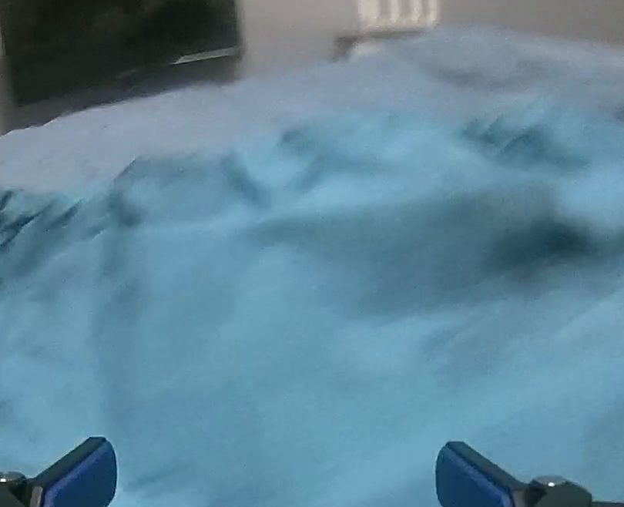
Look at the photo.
* **the spot at pixel <193, 194> camera distance:** 0.360 m
* **the dark screen at <117, 13> distance from lens:** 1.657 m
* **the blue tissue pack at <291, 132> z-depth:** Not visible
* **camera-to-spot at pixel <387, 103> distance:** 0.806 m
